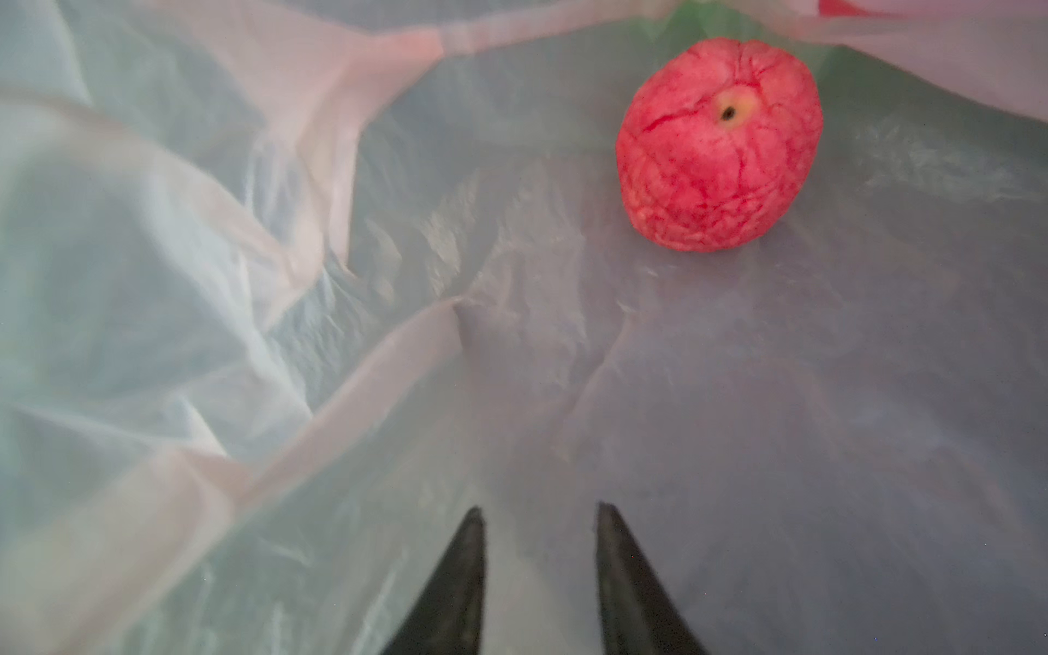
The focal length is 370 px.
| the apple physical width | 7.0 cm |
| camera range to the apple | 13.0 cm |
